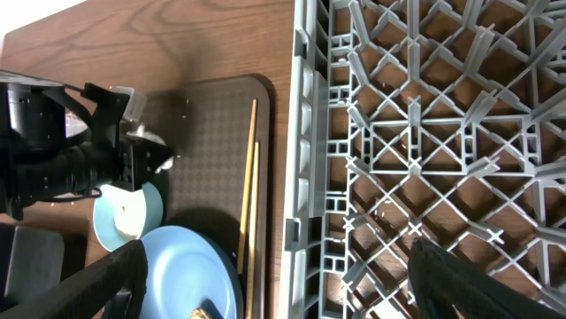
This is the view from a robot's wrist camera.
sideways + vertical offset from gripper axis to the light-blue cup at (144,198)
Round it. left 20 centimeters and down 16 centimeters
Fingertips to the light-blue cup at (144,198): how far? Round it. 39 centimeters
